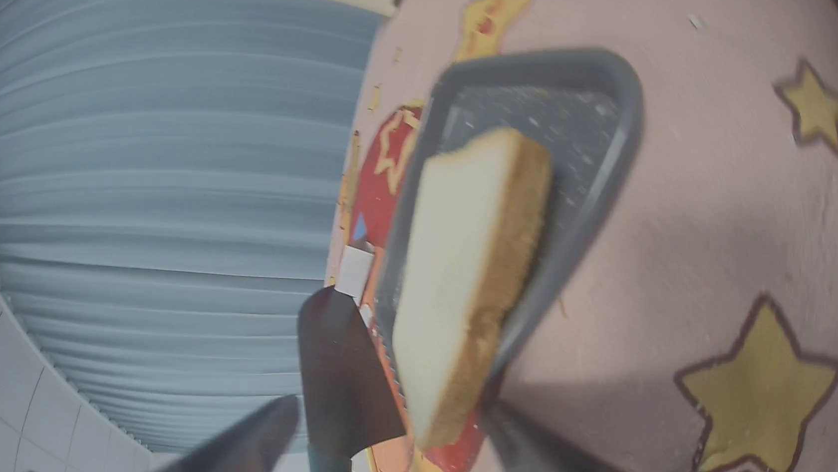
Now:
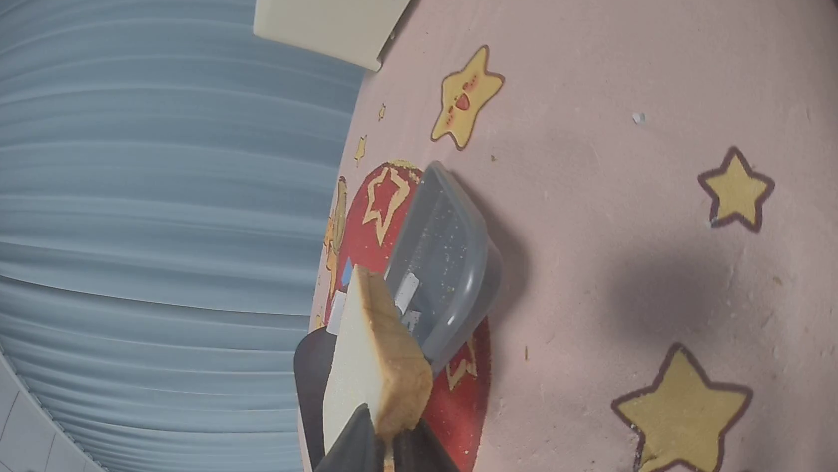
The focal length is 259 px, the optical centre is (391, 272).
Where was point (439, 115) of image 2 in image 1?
[459, 42]
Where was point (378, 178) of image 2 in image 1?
[392, 124]
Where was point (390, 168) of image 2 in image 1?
[405, 111]
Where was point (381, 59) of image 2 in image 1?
[396, 4]
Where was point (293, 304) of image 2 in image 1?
[308, 268]
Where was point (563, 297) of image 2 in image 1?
[615, 233]
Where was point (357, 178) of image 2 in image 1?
[371, 129]
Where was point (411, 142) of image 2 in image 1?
[428, 78]
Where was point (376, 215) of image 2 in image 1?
[390, 163]
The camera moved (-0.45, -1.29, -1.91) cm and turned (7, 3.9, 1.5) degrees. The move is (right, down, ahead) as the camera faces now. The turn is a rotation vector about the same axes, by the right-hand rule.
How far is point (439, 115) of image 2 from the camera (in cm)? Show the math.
Match in image 1: (459, 42)
Lens distortion: too large to triangulate
Depth by eye ≈ 14.9 cm
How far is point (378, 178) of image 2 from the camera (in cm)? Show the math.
Match in image 1: (392, 124)
Lens distortion: too large to triangulate
Depth by eye ≈ 23.7 cm
